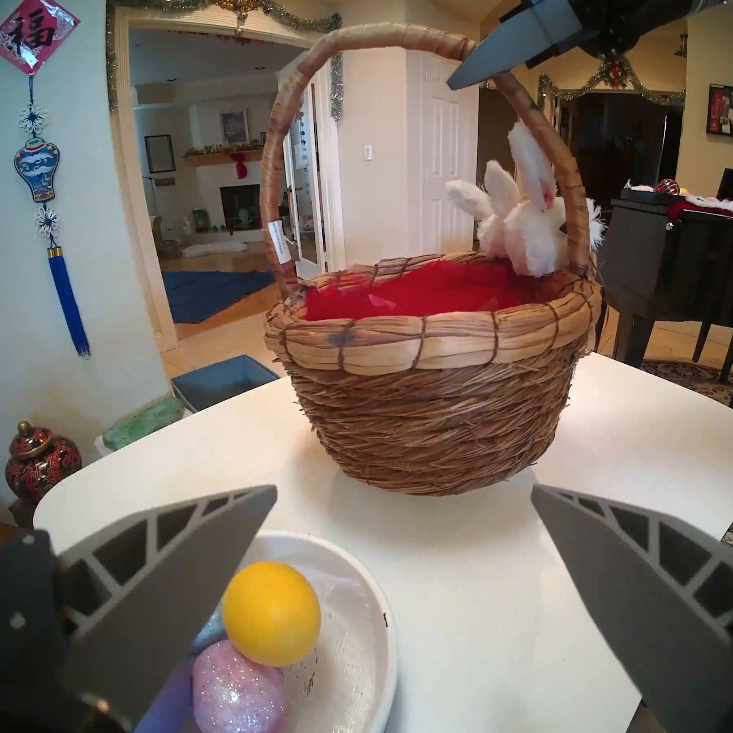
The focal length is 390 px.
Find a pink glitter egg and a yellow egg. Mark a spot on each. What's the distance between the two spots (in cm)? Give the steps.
Pink glitter egg: at (239, 694), depth: about 13.9 cm
Yellow egg: at (271, 610), depth: about 15.0 cm
Offset in the image plane: about 3.6 cm
Depth offset = 15.0 - 13.9 = 1.1 cm
Distance = sqrt(offset in the image plane^2 + depth offset^2) = sqrt(3.6^2 + 1.1^2) = 3.8 cm
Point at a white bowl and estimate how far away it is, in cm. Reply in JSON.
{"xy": [340, 691], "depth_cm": 17.7}
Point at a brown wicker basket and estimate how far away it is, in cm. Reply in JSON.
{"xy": [444, 403], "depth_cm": 21.5}
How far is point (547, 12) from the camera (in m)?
0.172
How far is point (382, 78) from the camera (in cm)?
265.4
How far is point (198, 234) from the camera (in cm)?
499.5
